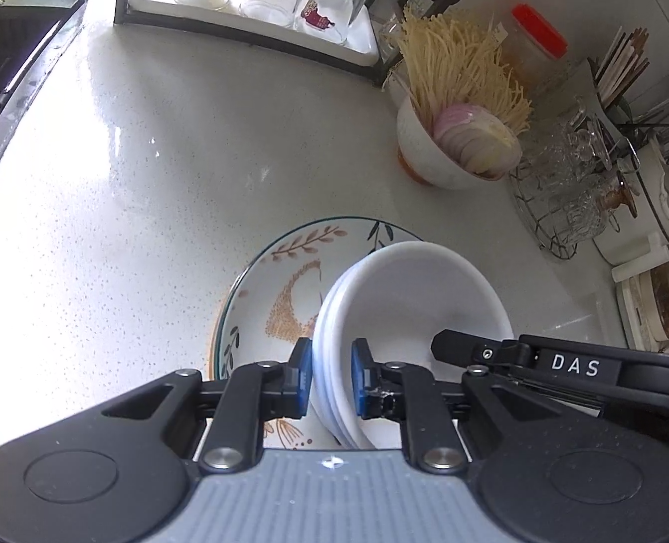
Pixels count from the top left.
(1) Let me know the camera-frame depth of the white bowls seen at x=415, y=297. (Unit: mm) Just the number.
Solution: 201
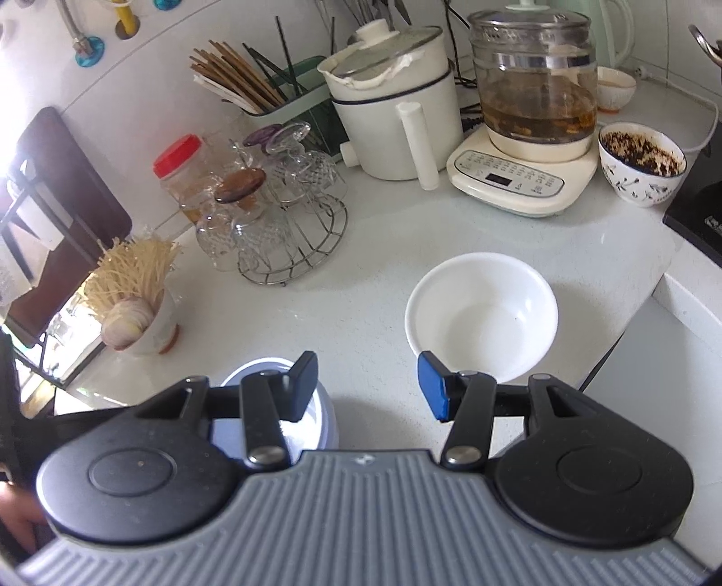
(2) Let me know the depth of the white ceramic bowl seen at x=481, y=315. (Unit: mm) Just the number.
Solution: 296
